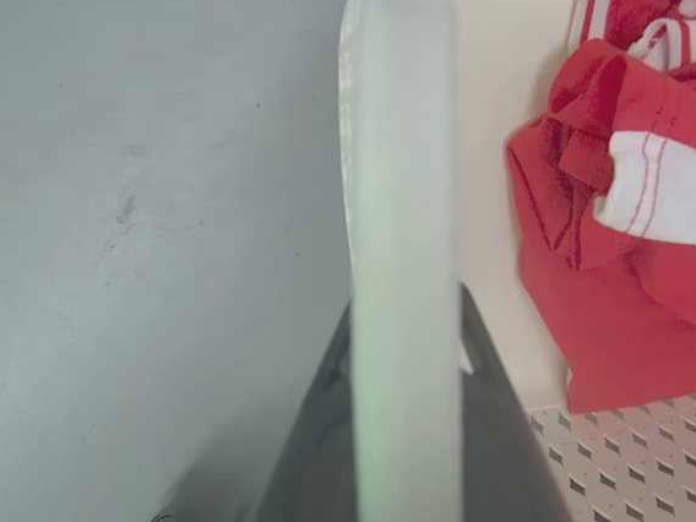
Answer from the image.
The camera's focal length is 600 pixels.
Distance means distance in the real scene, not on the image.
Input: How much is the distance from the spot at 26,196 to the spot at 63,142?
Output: 1.5 in
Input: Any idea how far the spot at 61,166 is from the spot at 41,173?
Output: 0.5 in
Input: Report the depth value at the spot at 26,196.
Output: 14.1 in
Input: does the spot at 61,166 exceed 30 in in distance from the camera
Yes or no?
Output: No
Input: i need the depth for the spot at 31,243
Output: 14.2 in
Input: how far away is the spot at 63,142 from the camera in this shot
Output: 13.9 in
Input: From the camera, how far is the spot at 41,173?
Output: 14.0 in
